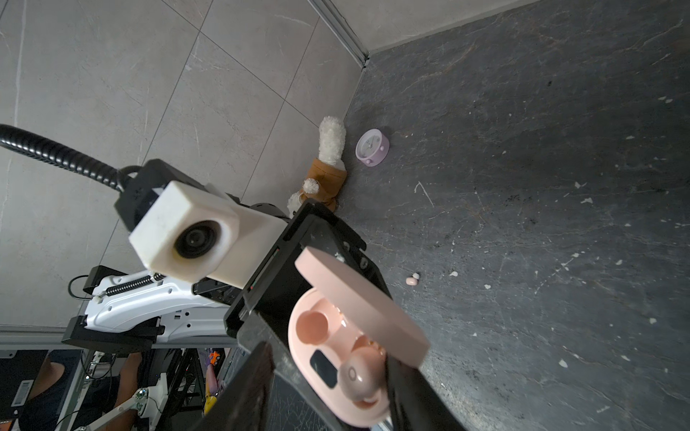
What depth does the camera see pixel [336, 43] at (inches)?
31.5 inches.
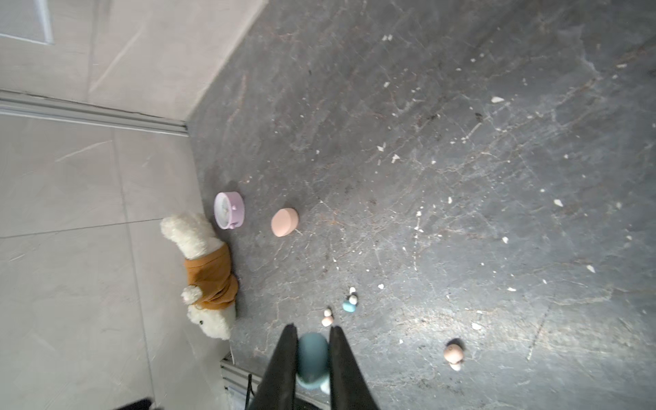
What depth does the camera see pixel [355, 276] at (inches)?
14.1 inches.
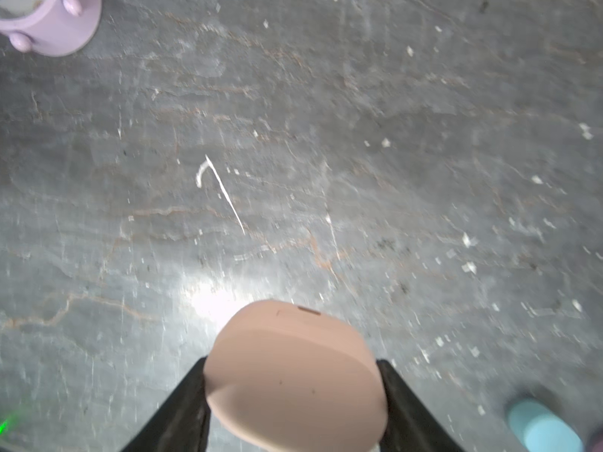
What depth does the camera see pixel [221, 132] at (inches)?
8.4 inches.
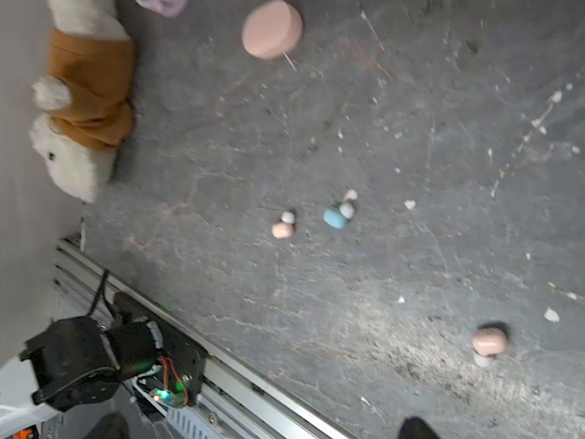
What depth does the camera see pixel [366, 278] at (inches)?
13.7 inches.
